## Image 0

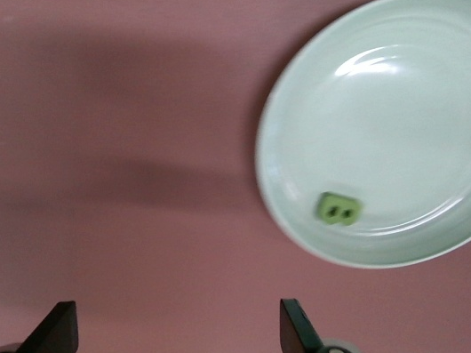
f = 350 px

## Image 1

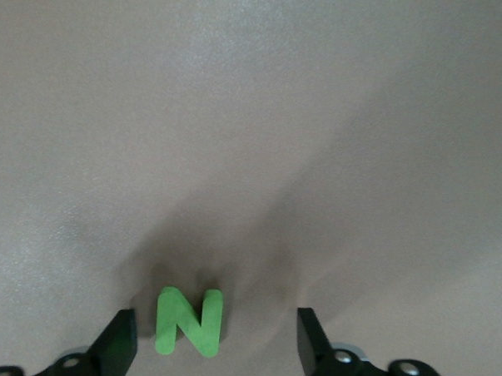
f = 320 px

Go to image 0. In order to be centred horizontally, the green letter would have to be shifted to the left.
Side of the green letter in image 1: left.
